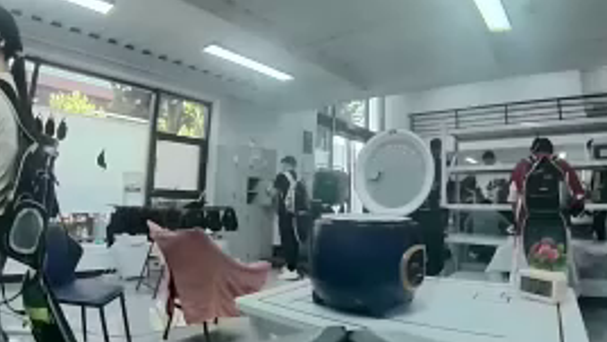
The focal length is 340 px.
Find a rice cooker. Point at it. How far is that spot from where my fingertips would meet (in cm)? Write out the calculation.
Where the fingertips would meet: at (369, 320), depth: about 11.0 cm
Rice cooker: at (365, 259), depth: about 73.6 cm
Forward = object depth - fingertip depth = 73.6 - 11.0 = 62.6 cm
Right of the fingertips: about 3.6 cm
Down from the fingertips: about 16.0 cm
Straight-line distance = sqrt(forward^2 + right^2 + down^2) = sqrt(62.6^2 + 3.6^2 + 16.0^2) = 64.7 cm
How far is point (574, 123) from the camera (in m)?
3.106
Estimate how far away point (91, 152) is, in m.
3.639
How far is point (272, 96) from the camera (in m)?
5.452
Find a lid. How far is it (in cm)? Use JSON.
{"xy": [397, 161], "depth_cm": 101.5}
